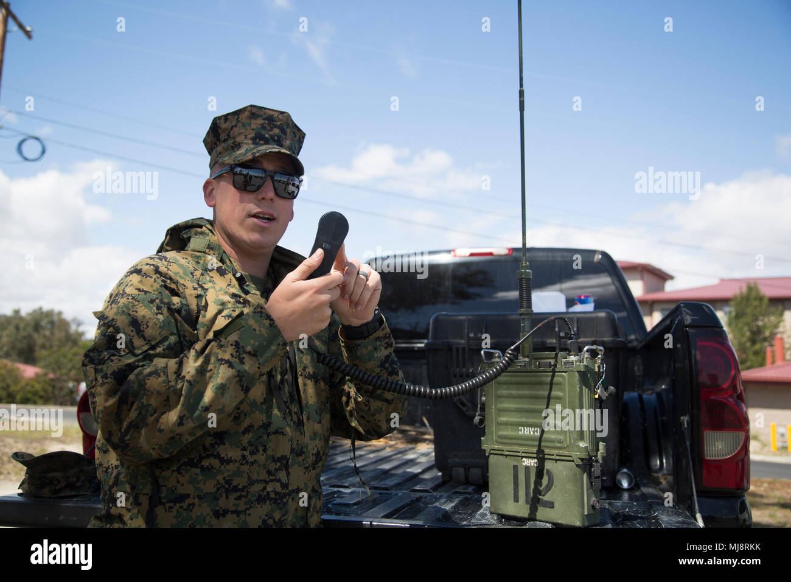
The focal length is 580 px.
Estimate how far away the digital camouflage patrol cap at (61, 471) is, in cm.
260.2
